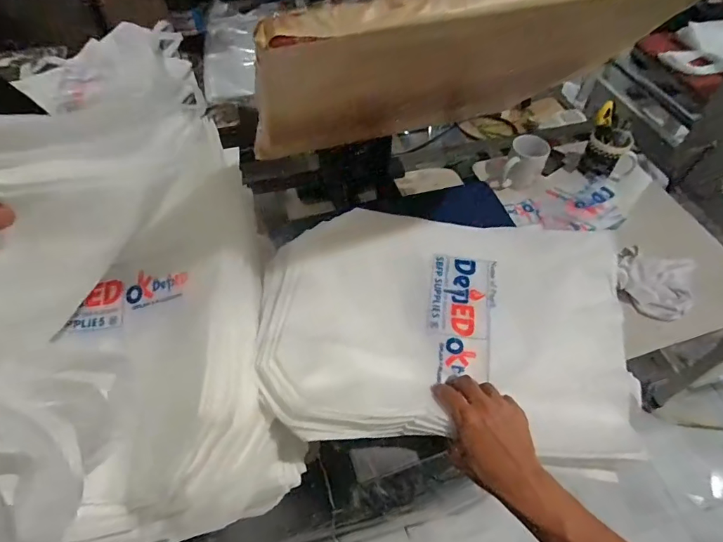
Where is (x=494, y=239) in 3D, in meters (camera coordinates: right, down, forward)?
(0.197, -0.046, 0.651)

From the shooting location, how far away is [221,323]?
1.654 ft

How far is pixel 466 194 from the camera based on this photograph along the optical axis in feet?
2.74

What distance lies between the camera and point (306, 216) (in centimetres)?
93.6

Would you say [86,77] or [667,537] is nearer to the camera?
[86,77]

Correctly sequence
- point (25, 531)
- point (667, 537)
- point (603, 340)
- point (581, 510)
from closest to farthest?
point (25, 531) → point (581, 510) → point (603, 340) → point (667, 537)

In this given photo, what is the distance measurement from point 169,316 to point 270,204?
0.45 m

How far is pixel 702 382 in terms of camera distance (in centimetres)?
136.5

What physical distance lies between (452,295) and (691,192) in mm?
965

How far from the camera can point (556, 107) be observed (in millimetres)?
1143

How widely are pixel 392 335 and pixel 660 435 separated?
132.7cm

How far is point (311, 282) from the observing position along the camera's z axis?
2.029 ft

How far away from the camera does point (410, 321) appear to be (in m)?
0.61

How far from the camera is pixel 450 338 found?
60.3cm

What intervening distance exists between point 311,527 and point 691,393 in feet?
3.98

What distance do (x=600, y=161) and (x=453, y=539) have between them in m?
1.00

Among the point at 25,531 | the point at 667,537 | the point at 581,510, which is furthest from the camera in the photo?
the point at 667,537

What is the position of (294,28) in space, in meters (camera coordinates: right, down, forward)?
(-0.043, -0.156, 0.286)

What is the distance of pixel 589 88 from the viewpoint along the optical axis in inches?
55.91

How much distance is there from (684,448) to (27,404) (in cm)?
175.6

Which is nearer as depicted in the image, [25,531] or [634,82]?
[25,531]

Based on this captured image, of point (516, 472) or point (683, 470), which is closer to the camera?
point (516, 472)

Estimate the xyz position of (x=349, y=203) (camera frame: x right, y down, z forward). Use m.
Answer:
(-0.024, -0.138, 0.912)
